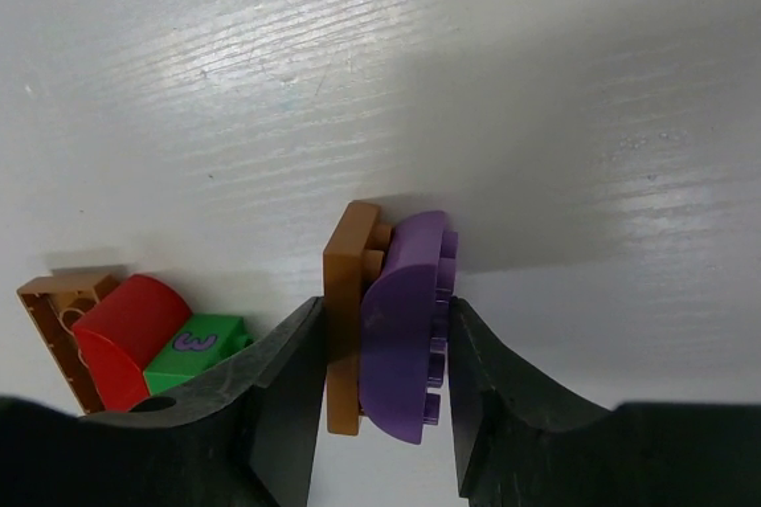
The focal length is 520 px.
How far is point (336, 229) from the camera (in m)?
0.138
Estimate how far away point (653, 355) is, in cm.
16.4
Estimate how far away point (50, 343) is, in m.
0.184
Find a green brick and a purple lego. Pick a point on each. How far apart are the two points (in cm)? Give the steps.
Green brick: pixel (205, 340), depth ≈ 17.0 cm
Purple lego: pixel (405, 305), depth ≈ 12.9 cm
Offset across the image ≈ 6.8 cm
Depth offset = 17.0 - 12.9 = 4.1 cm
Total distance = sqrt(offset across the image^2 + depth offset^2) = sqrt(6.8^2 + 4.1^2) = 7.9 cm
